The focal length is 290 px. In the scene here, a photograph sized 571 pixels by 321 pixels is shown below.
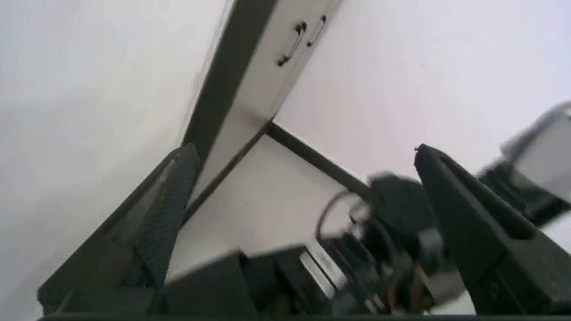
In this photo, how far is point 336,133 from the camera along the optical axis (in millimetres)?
1132

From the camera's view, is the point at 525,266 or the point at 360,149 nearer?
the point at 525,266

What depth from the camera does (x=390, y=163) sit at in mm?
1168

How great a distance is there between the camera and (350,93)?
3.699ft

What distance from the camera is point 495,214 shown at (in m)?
0.086

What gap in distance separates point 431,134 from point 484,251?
118.3 cm

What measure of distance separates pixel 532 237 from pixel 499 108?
110.8 centimetres

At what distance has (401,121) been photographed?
3.750ft

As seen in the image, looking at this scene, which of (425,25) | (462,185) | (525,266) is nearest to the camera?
(525,266)

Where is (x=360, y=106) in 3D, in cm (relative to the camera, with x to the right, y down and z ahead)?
(31.1, -22.9, 114.8)

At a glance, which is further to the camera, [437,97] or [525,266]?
[437,97]

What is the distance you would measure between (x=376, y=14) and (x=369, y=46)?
0.113 m

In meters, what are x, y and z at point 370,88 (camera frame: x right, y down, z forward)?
(0.340, -0.291, 1.113)

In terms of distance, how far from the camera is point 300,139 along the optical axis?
1154 millimetres

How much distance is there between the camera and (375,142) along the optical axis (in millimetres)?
1157

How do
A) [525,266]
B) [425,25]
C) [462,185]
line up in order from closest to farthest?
[525,266] → [462,185] → [425,25]

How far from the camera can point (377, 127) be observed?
1.159 metres

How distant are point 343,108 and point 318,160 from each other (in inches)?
9.00

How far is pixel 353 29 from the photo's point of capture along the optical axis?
962mm

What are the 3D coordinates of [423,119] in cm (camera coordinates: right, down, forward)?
(54.4, -17.5, 111.4)

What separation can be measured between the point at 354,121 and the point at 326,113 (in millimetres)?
124

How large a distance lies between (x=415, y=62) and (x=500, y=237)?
1.097 metres

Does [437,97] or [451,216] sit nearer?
[451,216]
